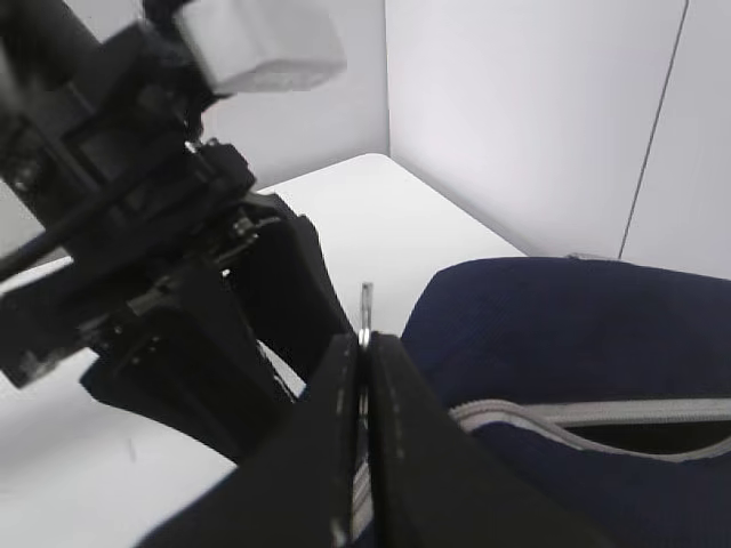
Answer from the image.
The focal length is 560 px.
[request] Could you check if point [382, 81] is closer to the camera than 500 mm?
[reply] No.
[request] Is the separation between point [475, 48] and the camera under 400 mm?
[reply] No.
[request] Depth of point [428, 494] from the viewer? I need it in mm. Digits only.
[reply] 65
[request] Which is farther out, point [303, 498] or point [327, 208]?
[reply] point [327, 208]
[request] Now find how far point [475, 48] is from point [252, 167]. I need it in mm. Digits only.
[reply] 347
